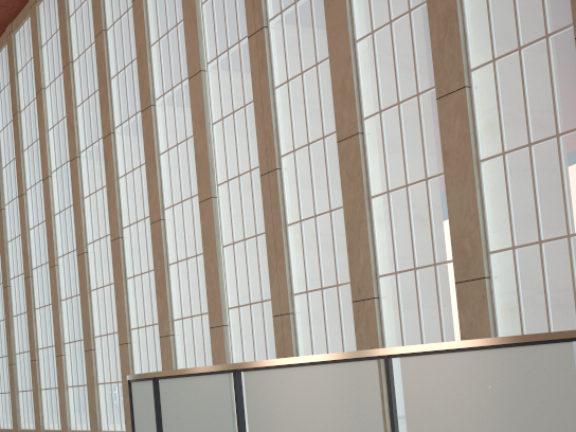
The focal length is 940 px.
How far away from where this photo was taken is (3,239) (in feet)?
139

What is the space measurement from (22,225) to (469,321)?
27.1 m

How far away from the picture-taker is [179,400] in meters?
13.3

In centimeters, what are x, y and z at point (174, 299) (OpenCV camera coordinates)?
(-340, 248, 2787)

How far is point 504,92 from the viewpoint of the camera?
1672cm

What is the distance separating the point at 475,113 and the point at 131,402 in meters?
8.07

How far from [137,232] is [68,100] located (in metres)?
7.53

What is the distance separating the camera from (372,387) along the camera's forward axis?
10720mm

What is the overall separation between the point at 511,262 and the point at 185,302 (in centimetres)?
1292

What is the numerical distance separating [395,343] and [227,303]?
7.09m

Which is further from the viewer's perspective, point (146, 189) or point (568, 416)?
point (146, 189)

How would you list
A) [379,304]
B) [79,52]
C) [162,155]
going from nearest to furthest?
1. [379,304]
2. [162,155]
3. [79,52]

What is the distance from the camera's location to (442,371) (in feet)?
33.9

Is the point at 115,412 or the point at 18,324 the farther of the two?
the point at 18,324

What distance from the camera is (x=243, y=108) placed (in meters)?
24.5

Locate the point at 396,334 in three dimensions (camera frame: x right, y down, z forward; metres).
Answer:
(2.23, 2.42, 19.08)

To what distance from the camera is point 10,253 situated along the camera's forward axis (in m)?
42.0

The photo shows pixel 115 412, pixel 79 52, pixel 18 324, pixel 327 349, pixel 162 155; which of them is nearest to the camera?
pixel 327 349

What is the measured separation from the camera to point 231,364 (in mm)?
12128

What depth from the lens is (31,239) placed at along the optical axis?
39422 millimetres

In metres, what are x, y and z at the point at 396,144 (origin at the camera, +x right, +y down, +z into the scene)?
(2.20, -1.43, 19.20)

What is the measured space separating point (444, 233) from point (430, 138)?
189 cm

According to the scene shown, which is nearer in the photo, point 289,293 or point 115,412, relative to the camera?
point 289,293
